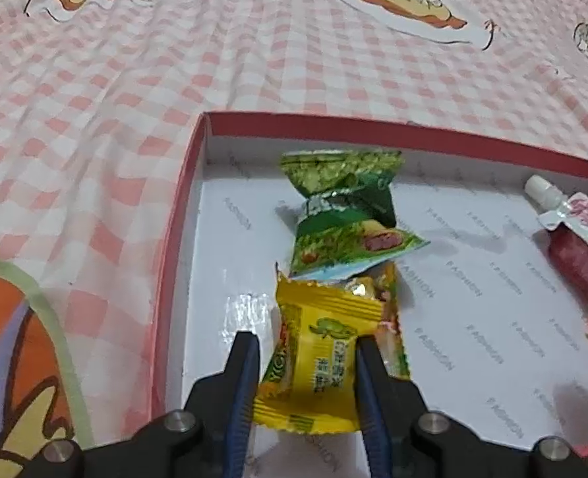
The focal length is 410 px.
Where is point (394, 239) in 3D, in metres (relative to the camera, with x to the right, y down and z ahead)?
(0.041, 0.000, 0.161)

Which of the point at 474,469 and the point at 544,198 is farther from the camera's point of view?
the point at 544,198

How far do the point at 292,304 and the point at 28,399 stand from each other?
106 millimetres

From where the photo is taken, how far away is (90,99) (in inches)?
10.49

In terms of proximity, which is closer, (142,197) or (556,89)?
(142,197)

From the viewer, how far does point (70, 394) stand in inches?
4.67

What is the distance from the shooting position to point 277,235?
182 millimetres

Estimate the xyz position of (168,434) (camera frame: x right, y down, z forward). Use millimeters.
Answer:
(-26, 40, 73)

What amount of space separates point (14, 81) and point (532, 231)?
41.7 centimetres

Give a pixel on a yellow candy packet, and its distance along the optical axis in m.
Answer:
(318, 357), 0.107 m

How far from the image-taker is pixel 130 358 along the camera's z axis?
5.18 inches

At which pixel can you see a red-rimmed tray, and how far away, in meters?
(180, 225), 0.153 meters

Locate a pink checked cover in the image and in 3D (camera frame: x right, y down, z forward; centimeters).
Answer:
(67,107), at (-16.6, -9.6, 25.2)

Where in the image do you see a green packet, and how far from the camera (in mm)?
(344, 213), 159 mm

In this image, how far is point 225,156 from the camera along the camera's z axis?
20.5 centimetres

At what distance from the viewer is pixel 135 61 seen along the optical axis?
0.299 metres

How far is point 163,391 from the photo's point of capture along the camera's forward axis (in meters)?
0.112

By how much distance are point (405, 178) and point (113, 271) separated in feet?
0.528

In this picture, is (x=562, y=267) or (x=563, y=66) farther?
(x=563, y=66)

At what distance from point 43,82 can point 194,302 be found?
25.8cm

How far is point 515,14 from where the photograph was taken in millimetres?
596
